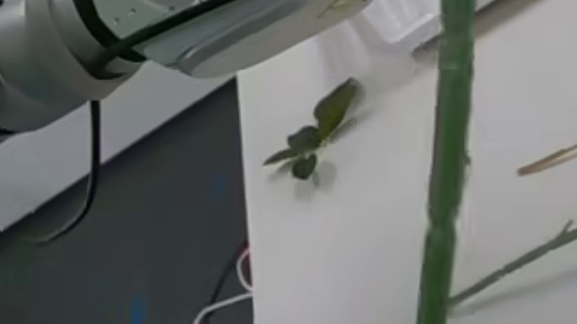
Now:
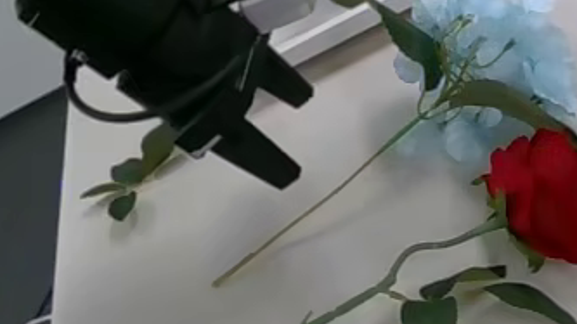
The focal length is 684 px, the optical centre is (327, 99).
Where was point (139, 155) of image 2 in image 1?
[313, 122]
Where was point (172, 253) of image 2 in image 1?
[358, 205]
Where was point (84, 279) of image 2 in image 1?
[277, 235]
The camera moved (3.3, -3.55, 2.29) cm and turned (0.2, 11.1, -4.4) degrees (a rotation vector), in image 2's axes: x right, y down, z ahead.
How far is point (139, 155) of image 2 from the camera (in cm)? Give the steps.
In image 1: (313, 122)
Lens distortion: small
Corrected for the turn = (313, 122) rotated by (-0.2, -11.1, 4.4) degrees = (176, 119)
Disparity in x = 176 - 139 = 37 px
Pixels from centre = 176 - 327 = -151 px
Depth = (focal length * move right - pixels from centre * move ahead) / disparity = (684 * 3.3 - (-151) * 2.29) / 37 = (2257.2 - (-345.79)) / 37 = 2602.99 / 37 = 70.4 cm
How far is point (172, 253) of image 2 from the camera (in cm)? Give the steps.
In image 1: (358, 205)
Lens distortion: small
Corrected for the turn = (358, 205) rotated by (-0.2, -11.1, 4.4) degrees = (216, 206)
Disparity in y = 206 - 253 = -47 px
Pixels from centre = 206 - 99 = 107 px
Depth = (focal length * move down - pixels from centre * move ahead) / disparity = (684 * (-3.55) - 107 * 2.29) / (-47) = (-2428.2 - 245.03) / (-47) = -2673.23 / (-47) = 56.9 cm
